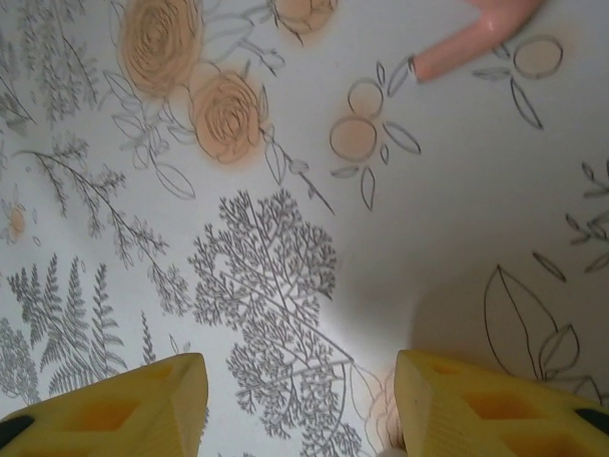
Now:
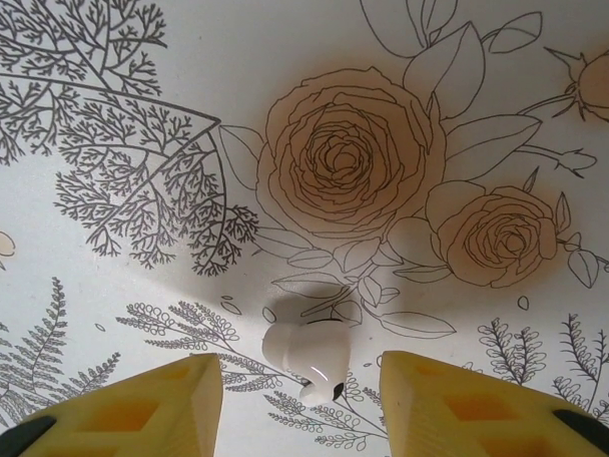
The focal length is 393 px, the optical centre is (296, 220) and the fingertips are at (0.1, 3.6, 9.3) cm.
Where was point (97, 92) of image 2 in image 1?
[278, 308]
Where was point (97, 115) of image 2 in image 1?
[273, 321]
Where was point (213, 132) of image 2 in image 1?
[346, 366]
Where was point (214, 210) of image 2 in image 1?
[330, 420]
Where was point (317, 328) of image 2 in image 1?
out of view
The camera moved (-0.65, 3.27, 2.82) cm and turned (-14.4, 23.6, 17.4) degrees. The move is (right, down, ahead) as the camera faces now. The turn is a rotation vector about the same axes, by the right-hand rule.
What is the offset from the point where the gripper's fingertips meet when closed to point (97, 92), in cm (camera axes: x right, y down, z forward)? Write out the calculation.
In image 1: (278, 308)
Lens distortion: small
Corrected for the turn = (278, 308) rotated by (14.4, -23.6, -17.4) degrees = (122, 239)
Disparity in y = 239 − 92 = 147 px
Pixels from centre = 239 − 220 = 19 px
Depth = (focal length × move down − pixels from centre × move ahead) / disparity = (393 × 3.27 − 19 × 2.82) / 147 = (1285.11 − 53.58) / 147 = 1231.53 / 147 = 8.4 cm
Right of the camera = (x − centre x) × depth / focal length = (97 − 296) × 8.4 / 393 = -4.3 cm
Down from the camera = (y − centre y) × depth / focal length = (92 − 220) × 8.4 / 393 = -2.7 cm
From the fingertips = (right, down, depth) − fingertips = (-4.3, -2.7, 8.4) − (0.1, 3.6, 9.3) = (-4.4, -6.3, -0.9) cm
Between the fingers? no
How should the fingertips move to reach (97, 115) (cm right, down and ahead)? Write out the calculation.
In image 1: (273, 321)
Lens distortion: small
Corrected for the turn = (273, 321) rotated by (14.4, -23.6, -17.4) degrees = (122, 253)
Disparity in y = 253 − 115 = 138 px
Pixels from centre = 253 − 220 = 33 px
Depth = (focal length × move down − pixels from centre × move ahead) / disparity = (393 × 3.27 − 33 × 2.82) / 138 = (1285.11 − 93.06) / 138 = 1192.05 / 138 = 8.6 cm
Right of the camera = (x − centre x) × depth / focal length = (97 − 296) × 8.6 / 393 = -4.4 cm
Down from the camera = (y − centre y) × depth / focal length = (115 − 220) × 8.6 / 393 = -2.3 cm
From the fingertips = (right, down, depth) − fingertips = (-4.4, -2.3, 8.6) − (0.1, 3.6, 9.3) = (-4.5, -5.9, -0.7) cm
Between the fingers? no
